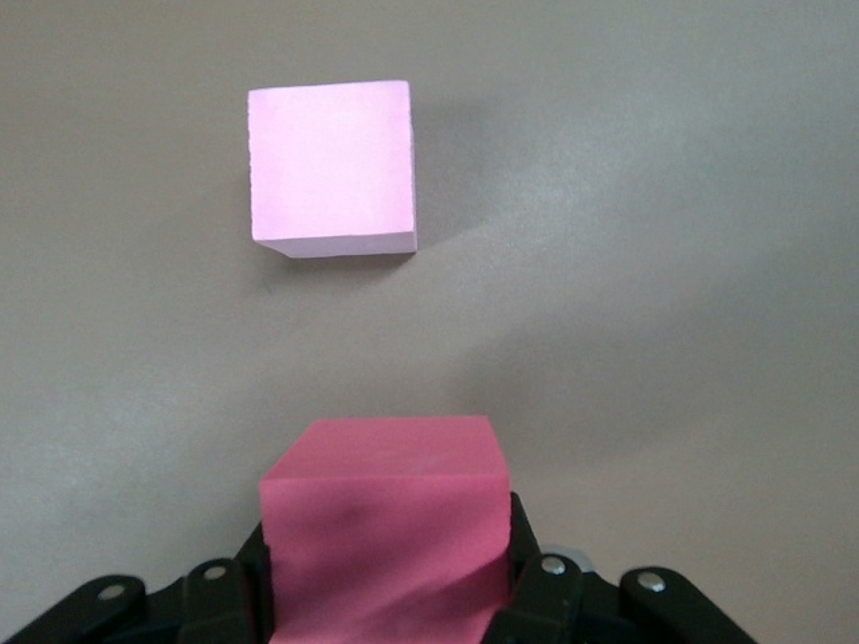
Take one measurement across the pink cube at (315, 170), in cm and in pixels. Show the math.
Physical size ≈ 6.3 cm
Edges: (250, 173), (413, 166)
Apparent size = √((413 - 250)² + (173 - 166)²) = 163 px
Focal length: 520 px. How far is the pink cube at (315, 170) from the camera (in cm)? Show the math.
Distance from the camera = focal length × physical size / apparent size = 520 × 6.3 / 163 = 20.1 cm
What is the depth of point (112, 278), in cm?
26.0
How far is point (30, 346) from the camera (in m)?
0.26
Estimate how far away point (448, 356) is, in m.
0.26
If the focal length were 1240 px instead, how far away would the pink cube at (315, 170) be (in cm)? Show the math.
Distance from the camera = focal length × physical size / apparent size = 1240 × 6.3 / 163 = 47.9 cm
